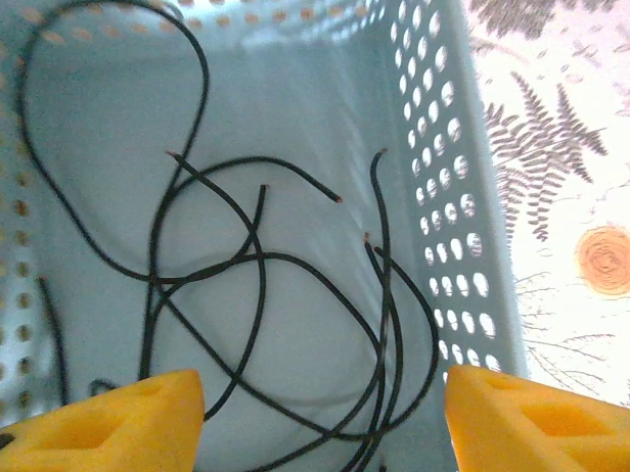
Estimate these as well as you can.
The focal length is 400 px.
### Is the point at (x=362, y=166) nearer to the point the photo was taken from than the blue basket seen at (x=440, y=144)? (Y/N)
N

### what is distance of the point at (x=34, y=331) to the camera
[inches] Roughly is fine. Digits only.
7

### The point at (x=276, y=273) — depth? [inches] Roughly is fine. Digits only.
8

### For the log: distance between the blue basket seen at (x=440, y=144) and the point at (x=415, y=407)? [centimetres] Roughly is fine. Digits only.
12

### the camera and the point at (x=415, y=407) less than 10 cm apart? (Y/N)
N

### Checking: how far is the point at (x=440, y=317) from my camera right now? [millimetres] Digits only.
189

